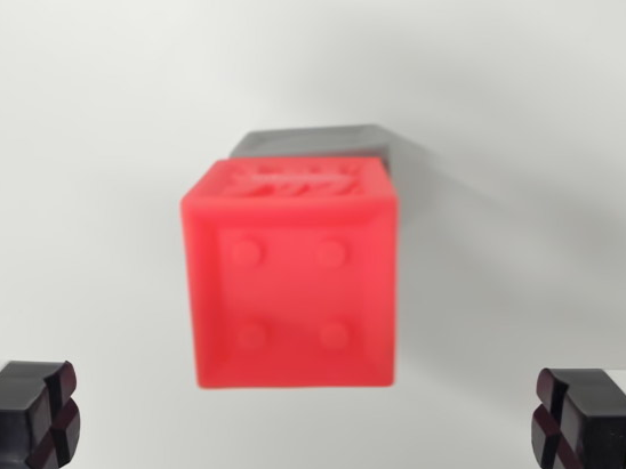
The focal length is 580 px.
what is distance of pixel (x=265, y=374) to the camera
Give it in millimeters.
Around 152 millimeters
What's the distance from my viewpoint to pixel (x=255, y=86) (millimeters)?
Around 234 millimeters
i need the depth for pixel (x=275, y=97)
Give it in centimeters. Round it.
Around 24 centimeters
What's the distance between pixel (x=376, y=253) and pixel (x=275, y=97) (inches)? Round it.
Around 5 inches
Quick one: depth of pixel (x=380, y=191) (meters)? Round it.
Around 0.15 meters
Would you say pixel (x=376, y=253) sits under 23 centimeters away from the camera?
Yes
